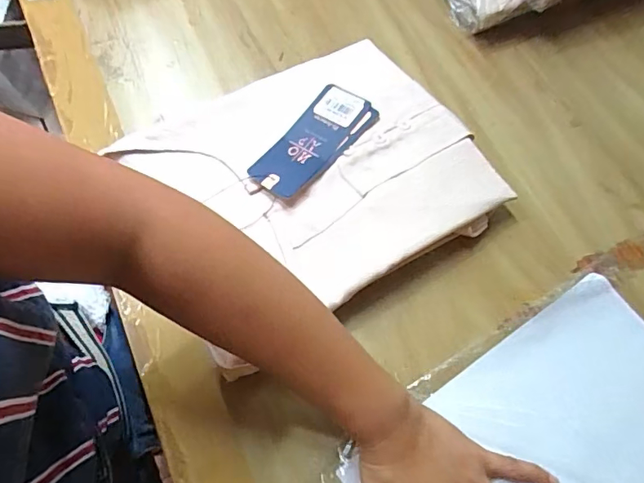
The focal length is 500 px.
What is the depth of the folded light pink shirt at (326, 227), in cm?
41.1
